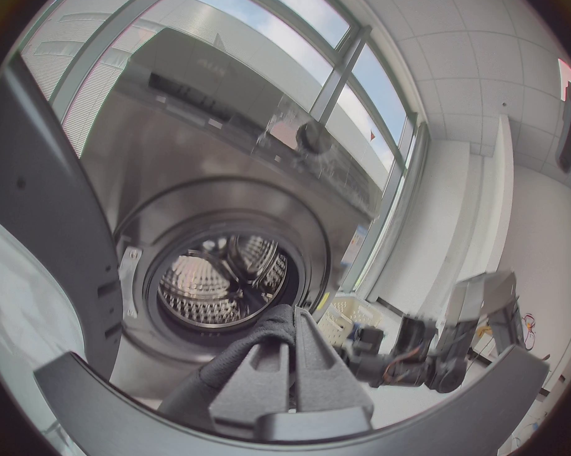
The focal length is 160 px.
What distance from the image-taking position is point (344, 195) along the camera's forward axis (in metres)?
0.329

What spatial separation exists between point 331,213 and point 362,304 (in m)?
0.890

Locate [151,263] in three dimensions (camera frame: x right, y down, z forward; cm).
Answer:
(-19.8, 5.4, 19.4)

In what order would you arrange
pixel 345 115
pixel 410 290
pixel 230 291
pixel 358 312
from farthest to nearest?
pixel 410 290 > pixel 345 115 > pixel 358 312 > pixel 230 291

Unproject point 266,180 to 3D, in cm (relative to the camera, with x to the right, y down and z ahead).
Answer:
(-2.9, -7.3, 24.2)

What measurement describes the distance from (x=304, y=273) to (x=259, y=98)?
343 millimetres

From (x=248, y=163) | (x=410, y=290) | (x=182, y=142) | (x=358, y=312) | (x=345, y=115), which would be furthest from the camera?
(x=410, y=290)

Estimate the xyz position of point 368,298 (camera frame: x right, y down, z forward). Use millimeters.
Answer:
(1179, 1016, 2026)

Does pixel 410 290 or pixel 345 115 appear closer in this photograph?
pixel 345 115

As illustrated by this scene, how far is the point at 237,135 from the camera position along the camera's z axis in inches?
7.67

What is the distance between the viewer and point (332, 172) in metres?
0.288

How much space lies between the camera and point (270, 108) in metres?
0.200

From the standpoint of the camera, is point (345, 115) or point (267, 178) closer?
point (267, 178)

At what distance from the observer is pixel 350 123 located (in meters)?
1.238

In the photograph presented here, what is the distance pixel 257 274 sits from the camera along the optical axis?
2.203 ft

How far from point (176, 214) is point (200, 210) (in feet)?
0.112

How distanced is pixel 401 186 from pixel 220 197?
2502 millimetres

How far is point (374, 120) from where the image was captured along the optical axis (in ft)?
4.524

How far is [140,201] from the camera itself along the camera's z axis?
163mm

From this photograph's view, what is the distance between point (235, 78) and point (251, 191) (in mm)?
166

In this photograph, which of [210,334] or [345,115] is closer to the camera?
[210,334]

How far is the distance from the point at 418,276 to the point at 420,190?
127.7 cm

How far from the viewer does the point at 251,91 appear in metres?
0.179
